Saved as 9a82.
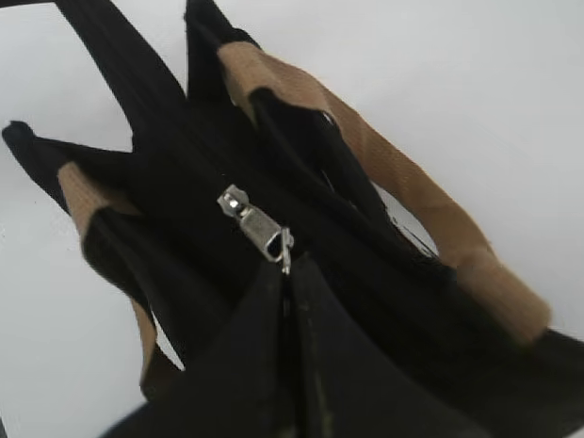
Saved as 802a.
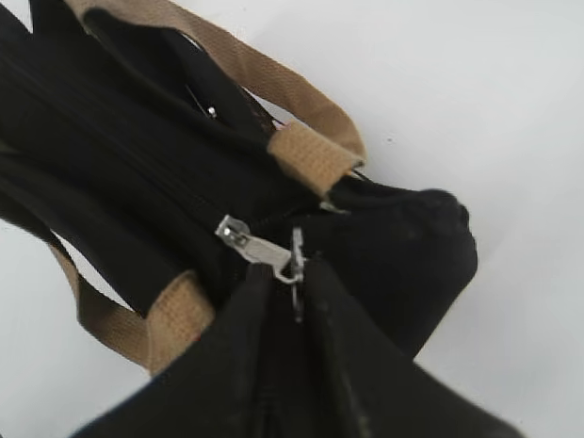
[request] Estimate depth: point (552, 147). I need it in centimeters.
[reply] 30.1
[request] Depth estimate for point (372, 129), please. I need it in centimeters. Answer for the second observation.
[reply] 33.1
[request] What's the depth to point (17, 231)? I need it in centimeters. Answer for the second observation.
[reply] 39.0
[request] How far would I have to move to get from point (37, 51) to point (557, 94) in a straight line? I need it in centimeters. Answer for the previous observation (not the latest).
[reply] 48.7
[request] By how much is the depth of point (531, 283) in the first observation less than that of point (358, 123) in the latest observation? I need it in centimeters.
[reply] 4.5
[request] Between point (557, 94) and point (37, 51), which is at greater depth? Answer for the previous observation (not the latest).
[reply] point (37, 51)
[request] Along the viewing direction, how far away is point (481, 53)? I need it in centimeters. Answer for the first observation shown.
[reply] 35.8
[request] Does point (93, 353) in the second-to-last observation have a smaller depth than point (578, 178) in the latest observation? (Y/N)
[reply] N
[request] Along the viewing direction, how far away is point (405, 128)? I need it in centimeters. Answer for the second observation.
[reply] 32.6
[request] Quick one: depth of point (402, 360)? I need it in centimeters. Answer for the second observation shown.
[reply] 7.7
